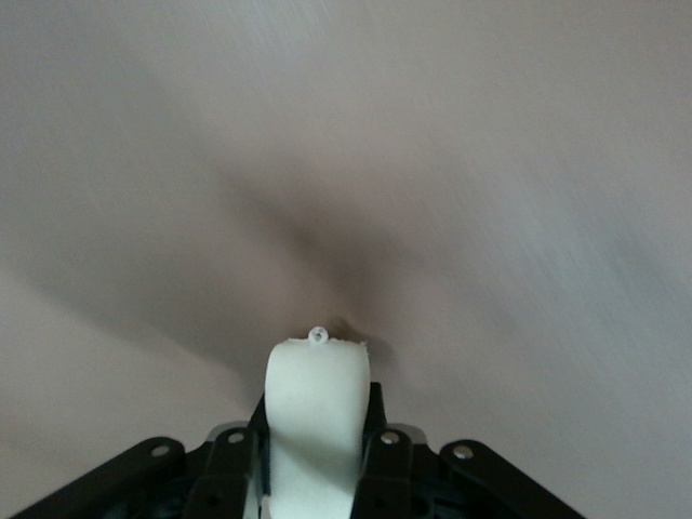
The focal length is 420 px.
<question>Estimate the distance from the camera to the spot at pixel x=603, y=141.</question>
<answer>13.1 cm</answer>
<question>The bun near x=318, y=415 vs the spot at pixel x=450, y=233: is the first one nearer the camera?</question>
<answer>yes</answer>
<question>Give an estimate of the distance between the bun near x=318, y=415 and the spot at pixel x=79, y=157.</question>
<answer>11.6 cm</answer>
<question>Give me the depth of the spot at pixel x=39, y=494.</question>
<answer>19.8 cm</answer>
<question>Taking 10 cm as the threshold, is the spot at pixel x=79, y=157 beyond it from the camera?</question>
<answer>yes</answer>
